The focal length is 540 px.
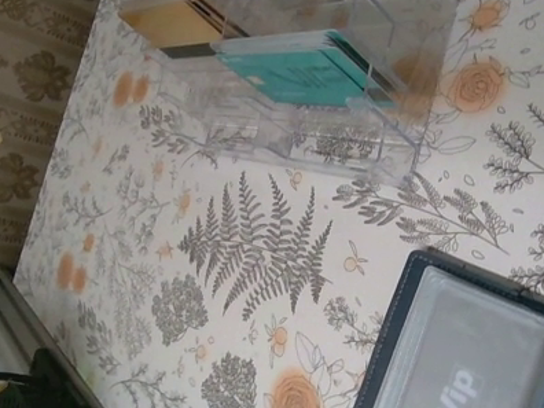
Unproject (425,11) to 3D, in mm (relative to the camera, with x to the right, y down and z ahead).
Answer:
(86, -108, 298)

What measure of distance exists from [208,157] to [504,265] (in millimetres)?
253

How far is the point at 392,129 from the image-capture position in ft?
0.978

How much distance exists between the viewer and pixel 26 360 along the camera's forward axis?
603 mm

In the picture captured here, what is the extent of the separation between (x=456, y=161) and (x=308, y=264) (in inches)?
4.28

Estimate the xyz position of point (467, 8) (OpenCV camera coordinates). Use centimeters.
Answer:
(10.3, -10.3, 27.9)

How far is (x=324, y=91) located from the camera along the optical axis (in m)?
0.286

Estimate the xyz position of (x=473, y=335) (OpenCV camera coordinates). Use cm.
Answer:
(8.8, 5.7, 23.1)

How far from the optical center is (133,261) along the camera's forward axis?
0.477m

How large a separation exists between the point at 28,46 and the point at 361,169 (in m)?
0.560

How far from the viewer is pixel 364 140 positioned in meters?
0.312

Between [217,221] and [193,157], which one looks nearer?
[217,221]

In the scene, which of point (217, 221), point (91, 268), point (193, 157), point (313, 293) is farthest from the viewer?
point (91, 268)

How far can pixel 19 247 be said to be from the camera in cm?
75.1

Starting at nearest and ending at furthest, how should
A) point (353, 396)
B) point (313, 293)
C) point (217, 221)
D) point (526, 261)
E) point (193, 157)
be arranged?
point (526, 261), point (353, 396), point (313, 293), point (217, 221), point (193, 157)

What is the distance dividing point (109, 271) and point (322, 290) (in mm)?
267

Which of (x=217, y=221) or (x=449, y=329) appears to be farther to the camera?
(x=217, y=221)

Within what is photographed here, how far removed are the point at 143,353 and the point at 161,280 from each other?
6.0 cm

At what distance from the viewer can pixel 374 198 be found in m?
0.299

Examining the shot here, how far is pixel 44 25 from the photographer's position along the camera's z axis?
697mm

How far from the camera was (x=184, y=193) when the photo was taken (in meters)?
0.440

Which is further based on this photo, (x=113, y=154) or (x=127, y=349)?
(x=113, y=154)

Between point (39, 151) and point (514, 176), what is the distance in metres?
0.653
